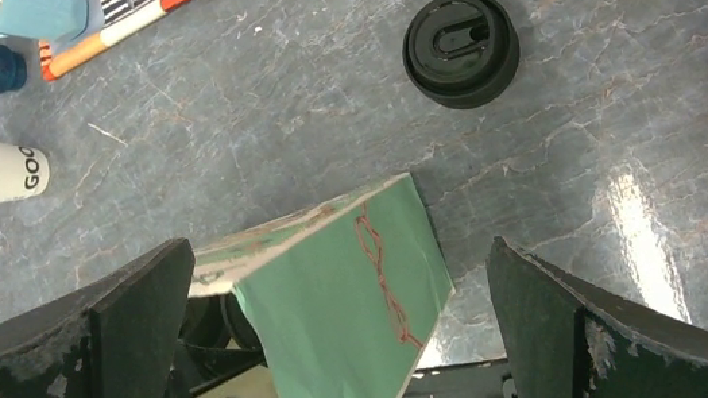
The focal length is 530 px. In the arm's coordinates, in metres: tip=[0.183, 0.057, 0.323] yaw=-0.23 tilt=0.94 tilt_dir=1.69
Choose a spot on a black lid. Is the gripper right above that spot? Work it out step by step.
Black lid: at (460, 55)
Where the gripper would land: (503, 198)
Offset right in the image ≈ -0.024 m
Offset up in the image ≈ 0.111 m
Image right, in the arm's axes = (cos(yaw), sin(yaw)) = (cos(-0.23), sin(-0.23)) = (0.974, -0.228)
Image up, in the arm's axes = (-sin(yaw), cos(yaw)) = (0.228, 0.974)
Move = offset right * image right + offset up * image up = -0.024 * (0.974, -0.228) + 0.111 * (0.228, 0.974) = (0.002, 0.114) m
New position = tip + move = (0.183, 0.057) + (0.002, 0.114) = (0.185, 0.171) m
Distance to move = sqrt(0.002^2 + 0.114^2) = 0.114 m
Lined up (within 0.02 m)? 0.114 >= 0.02, so no
